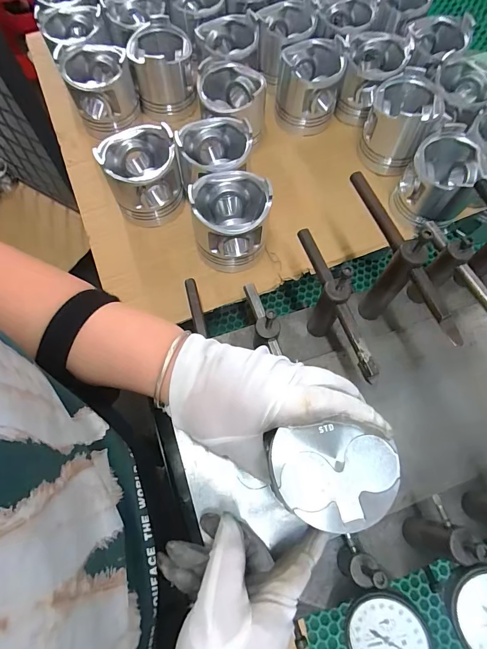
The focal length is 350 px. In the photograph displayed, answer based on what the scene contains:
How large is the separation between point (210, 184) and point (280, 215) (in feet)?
0.365

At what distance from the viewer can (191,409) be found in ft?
0.798

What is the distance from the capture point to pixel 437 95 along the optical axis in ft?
1.431

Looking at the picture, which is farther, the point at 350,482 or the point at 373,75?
the point at 373,75

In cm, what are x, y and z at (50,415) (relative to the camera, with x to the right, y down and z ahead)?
(-9.8, 4.6, 18.0)

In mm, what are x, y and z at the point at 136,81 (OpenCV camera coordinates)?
(-146, -331, 481)

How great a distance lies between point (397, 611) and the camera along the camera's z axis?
24.2cm

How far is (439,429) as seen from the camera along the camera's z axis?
33.4cm

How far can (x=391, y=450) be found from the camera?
0.772 feet

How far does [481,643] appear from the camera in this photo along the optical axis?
0.704ft

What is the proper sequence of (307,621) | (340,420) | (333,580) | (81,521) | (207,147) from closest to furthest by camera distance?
(81,521)
(340,420)
(333,580)
(307,621)
(207,147)

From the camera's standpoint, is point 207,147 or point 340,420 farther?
point 207,147

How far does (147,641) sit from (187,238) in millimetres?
374

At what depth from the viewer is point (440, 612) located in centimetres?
38.9

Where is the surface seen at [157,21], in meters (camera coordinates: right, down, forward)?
(-0.117, -0.412, 0.483)

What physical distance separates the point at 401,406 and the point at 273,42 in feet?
1.665

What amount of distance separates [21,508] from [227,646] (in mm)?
148

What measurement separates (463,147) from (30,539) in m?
0.524

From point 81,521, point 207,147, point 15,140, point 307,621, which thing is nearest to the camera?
point 81,521

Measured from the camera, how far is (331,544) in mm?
297

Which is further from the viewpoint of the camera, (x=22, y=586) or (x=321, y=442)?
(x=321, y=442)

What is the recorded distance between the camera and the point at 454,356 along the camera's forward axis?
36.2 cm

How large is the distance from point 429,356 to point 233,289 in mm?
220
